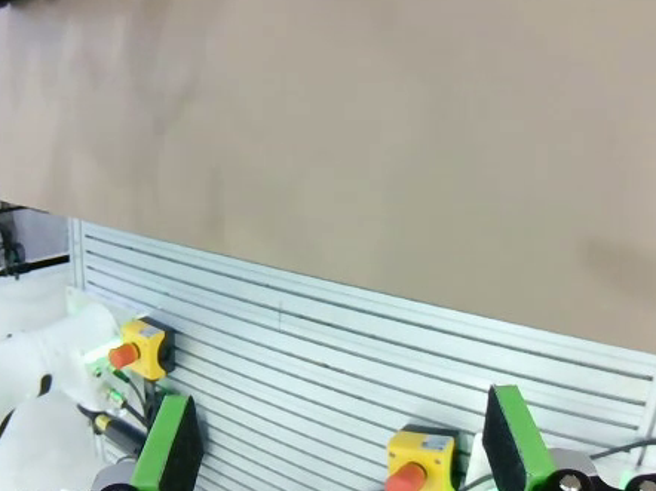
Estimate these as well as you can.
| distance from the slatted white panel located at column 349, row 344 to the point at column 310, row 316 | 6.4 cm |
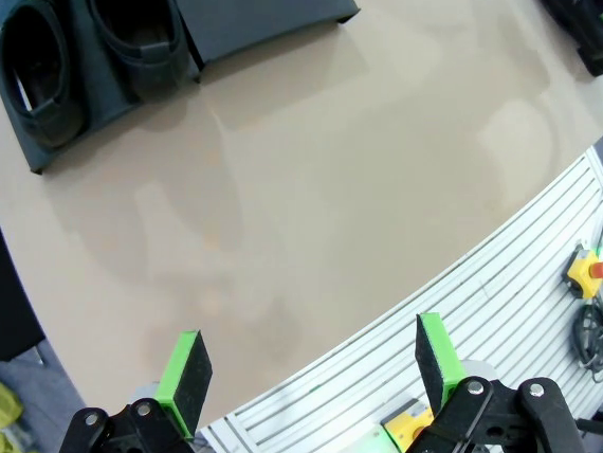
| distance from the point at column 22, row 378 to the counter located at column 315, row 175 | 136.8 cm |
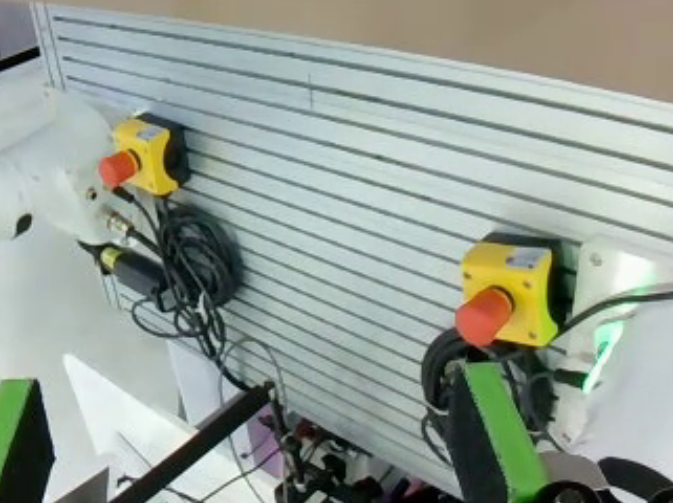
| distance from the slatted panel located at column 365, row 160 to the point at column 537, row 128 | 19.6 cm |
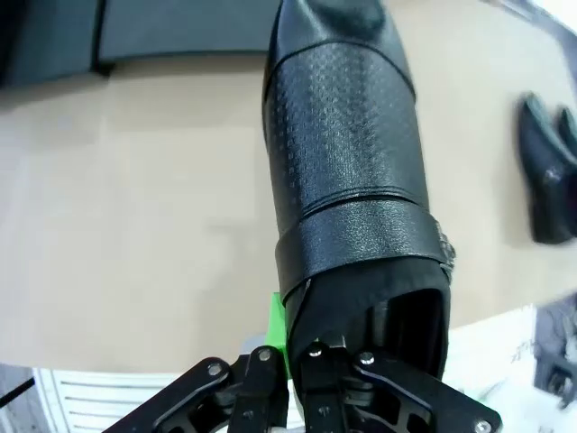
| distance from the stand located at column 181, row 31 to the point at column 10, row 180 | 28.2 cm |
